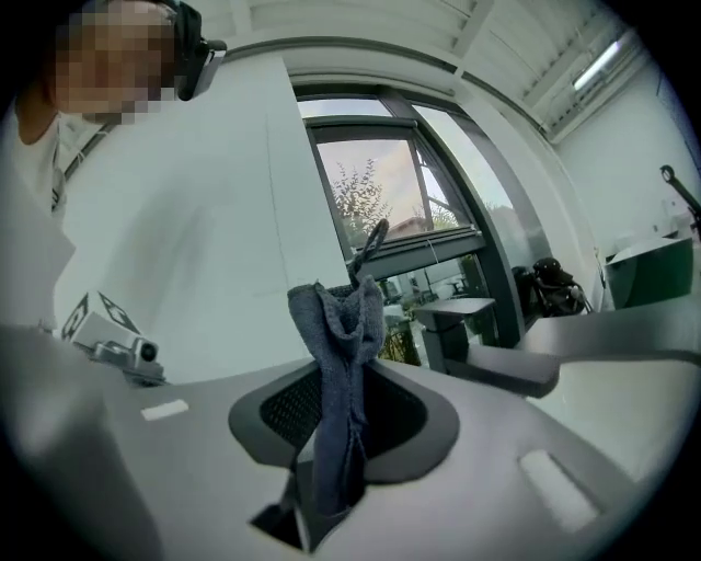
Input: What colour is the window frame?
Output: The window frame is dark grey.
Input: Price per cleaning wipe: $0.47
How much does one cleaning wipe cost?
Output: $0.47
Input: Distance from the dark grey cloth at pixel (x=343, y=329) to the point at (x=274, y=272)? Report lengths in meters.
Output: About 0.204 meters apart.
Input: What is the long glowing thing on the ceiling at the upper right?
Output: A strip light
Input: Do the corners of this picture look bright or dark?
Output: Dark, almost black
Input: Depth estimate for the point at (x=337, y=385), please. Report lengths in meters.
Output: 0.085 meters from the camera.
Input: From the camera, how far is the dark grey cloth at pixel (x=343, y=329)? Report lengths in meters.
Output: 0.088 meters.
